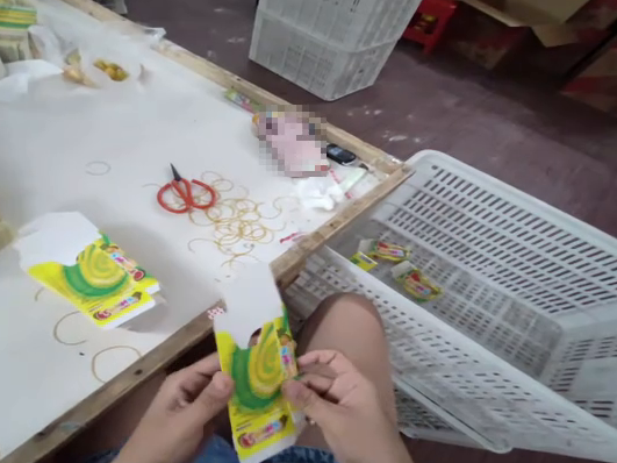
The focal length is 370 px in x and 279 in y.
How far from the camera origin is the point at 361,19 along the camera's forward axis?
1496 millimetres

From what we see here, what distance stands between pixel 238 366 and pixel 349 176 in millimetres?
446

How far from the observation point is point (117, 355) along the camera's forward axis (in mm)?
350

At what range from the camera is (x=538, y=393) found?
1.733ft

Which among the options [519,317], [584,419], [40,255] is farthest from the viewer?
[519,317]

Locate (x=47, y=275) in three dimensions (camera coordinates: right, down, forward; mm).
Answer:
(-255, 56, 330)

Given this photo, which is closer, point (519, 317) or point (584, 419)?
point (584, 419)

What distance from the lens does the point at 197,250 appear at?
0.454 m

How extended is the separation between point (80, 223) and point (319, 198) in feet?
1.034

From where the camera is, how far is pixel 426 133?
1.864 metres

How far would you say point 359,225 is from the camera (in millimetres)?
983

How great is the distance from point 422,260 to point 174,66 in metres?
0.784

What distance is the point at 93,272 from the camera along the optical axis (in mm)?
338

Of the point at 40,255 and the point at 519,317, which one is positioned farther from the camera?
the point at 519,317

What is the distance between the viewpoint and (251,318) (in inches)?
11.17

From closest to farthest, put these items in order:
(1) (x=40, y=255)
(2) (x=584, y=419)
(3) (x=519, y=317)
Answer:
(1) (x=40, y=255)
(2) (x=584, y=419)
(3) (x=519, y=317)

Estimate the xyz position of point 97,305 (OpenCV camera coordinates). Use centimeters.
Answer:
(-19.4, 9.0, 31.4)

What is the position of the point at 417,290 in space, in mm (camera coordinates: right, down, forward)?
(234, 174, 851)

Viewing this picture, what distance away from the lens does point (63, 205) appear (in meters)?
0.445

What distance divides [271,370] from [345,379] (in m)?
0.065

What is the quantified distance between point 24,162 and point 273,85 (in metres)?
1.728

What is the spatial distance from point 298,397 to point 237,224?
29.6 cm
